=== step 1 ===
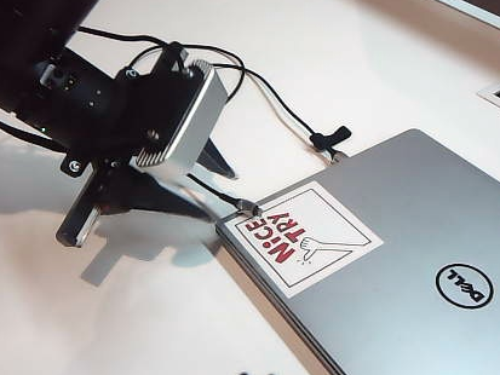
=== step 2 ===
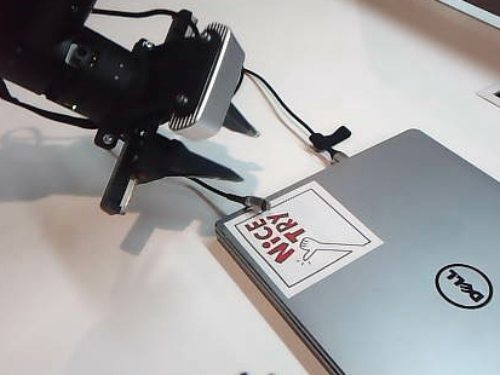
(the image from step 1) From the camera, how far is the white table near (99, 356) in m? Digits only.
0.381
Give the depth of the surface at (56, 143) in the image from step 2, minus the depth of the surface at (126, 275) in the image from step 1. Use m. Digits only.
0.131
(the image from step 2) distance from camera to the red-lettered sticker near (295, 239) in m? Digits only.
0.425
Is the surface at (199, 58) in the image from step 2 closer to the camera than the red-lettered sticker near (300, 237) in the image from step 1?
Yes
